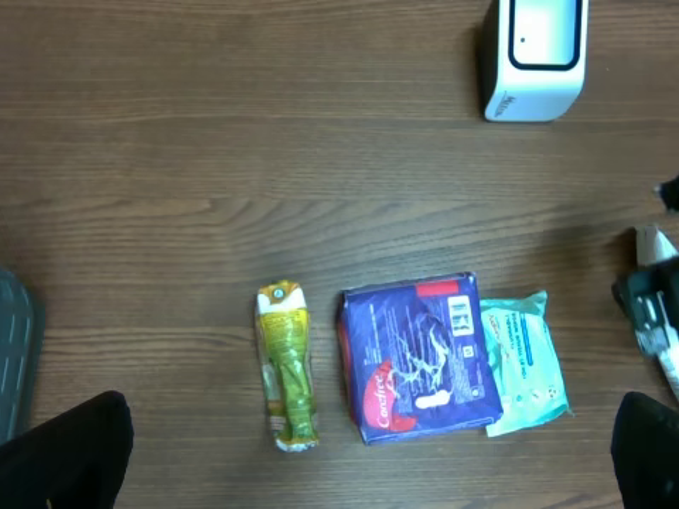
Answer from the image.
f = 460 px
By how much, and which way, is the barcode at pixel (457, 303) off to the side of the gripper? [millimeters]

80 mm to the right

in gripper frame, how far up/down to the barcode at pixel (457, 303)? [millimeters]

138 mm down

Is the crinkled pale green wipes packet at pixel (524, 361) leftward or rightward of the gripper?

Right

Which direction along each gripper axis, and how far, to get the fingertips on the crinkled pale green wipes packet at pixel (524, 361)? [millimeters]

146 mm to the right / 199 mm down / 264 mm forward

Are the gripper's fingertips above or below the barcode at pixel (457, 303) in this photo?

Below

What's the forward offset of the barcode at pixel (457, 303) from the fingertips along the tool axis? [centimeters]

26.7 cm

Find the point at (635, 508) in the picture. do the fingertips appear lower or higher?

Higher

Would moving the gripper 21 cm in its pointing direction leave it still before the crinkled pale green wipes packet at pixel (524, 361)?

Yes

